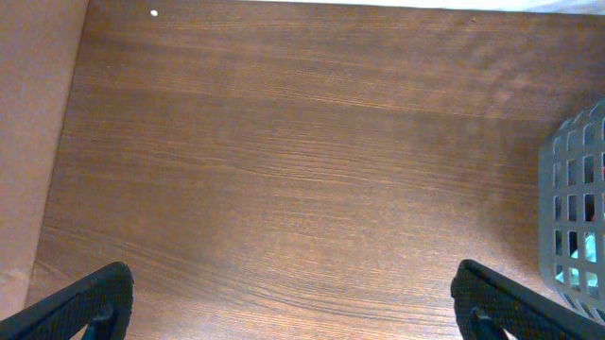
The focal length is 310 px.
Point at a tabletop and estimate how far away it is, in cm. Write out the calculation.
Location: (283, 170)
Edges: (55, 164), (536, 185)
Span in pixels = sqrt((536 - 55)**2 + (185 - 164)**2) = 481 px
True span ~ 65.8 cm
Distance from the camera = focal length * true span / span in pixels = 310 * 65.8 / 481 = 42.4 cm
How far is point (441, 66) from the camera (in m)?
0.411
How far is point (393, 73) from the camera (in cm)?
41.6
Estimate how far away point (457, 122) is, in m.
0.399
